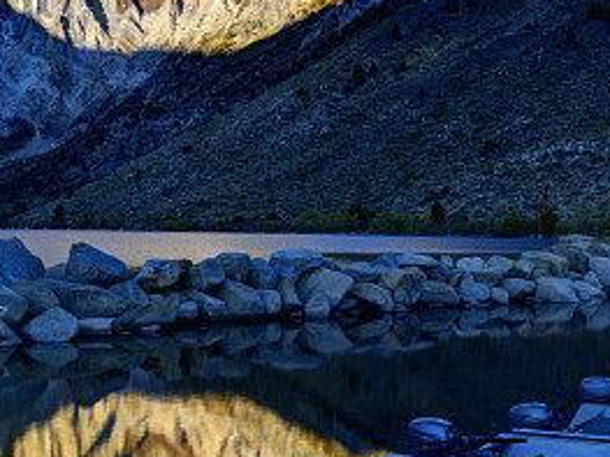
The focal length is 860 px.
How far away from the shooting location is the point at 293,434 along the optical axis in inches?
730

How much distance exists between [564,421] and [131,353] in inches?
706

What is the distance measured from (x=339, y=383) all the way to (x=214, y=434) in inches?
251

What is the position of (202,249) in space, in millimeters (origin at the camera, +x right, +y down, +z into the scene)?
(-8886, 1954, 74142)

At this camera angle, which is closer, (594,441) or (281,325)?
(594,441)

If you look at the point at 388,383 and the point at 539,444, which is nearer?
the point at 539,444

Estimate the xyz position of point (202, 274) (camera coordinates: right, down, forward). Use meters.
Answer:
(-4.43, 2.07, 36.89)

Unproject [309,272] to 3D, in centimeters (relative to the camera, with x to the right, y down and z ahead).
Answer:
(19, 211, 3959)

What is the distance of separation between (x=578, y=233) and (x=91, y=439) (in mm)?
58871

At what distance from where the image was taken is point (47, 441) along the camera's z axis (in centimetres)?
1766

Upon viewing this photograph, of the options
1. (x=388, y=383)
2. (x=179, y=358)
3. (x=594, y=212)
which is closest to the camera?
(x=388, y=383)

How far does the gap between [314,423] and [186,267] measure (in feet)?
58.3

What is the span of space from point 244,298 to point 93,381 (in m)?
12.8

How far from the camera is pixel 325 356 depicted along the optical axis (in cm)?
2901

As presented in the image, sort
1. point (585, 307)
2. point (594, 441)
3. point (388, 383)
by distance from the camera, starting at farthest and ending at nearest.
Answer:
1. point (585, 307)
2. point (388, 383)
3. point (594, 441)

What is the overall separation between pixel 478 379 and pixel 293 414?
268 inches

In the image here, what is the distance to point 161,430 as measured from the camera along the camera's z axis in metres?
18.8

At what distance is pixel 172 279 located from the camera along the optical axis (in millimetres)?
36106

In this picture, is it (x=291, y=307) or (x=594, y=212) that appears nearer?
(x=291, y=307)

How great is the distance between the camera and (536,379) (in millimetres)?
24666

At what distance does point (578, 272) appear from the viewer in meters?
49.8

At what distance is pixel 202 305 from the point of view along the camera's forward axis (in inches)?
1412

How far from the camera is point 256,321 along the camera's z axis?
37.3 m
